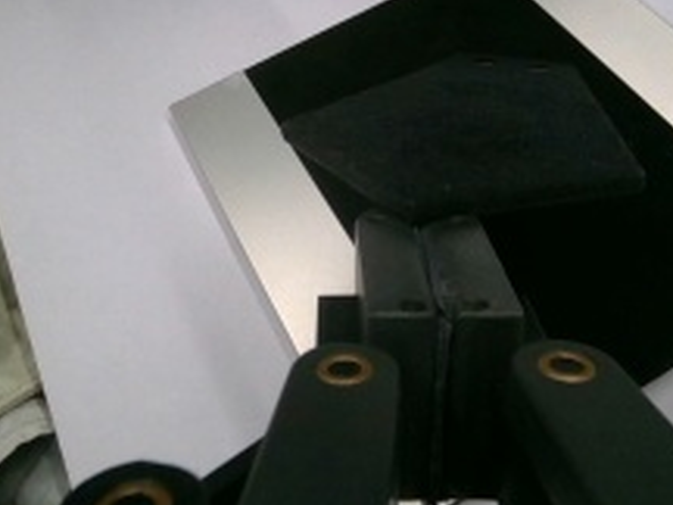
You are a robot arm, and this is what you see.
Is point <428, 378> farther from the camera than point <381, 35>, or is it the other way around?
point <381, 35>
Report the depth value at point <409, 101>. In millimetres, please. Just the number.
219
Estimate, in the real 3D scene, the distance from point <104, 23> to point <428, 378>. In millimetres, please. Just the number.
241
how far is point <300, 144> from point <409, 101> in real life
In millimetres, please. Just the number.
38
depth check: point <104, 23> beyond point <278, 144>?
Yes.
